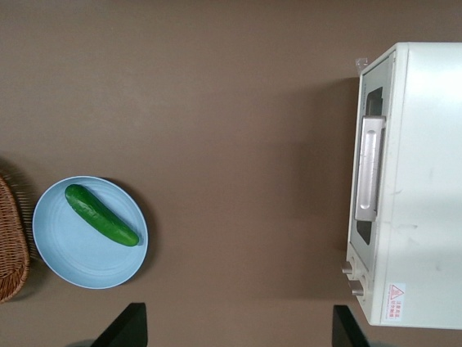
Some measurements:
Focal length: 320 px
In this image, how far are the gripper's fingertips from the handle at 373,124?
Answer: 30.7 centimeters.
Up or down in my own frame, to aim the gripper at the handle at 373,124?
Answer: Up.
